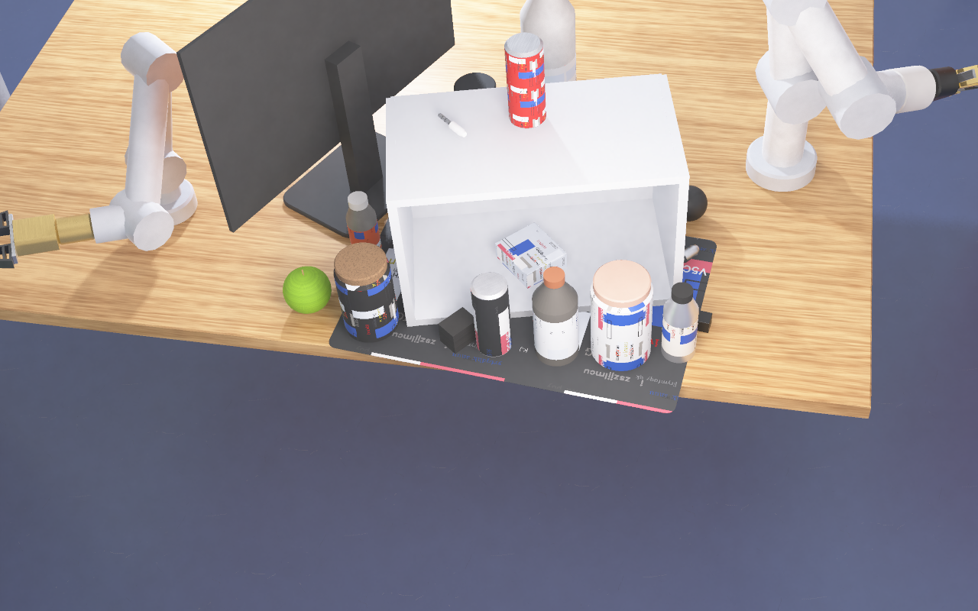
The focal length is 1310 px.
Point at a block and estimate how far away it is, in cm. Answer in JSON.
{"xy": [458, 330], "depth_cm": 191.7}
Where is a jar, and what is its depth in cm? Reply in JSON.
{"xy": [366, 292], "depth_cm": 187.4}
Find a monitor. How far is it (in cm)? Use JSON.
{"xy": [306, 98], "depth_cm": 197.9}
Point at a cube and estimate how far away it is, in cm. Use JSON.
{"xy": [704, 321], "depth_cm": 192.0}
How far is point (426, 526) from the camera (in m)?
2.596
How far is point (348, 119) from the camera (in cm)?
204.0
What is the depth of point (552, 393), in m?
2.794
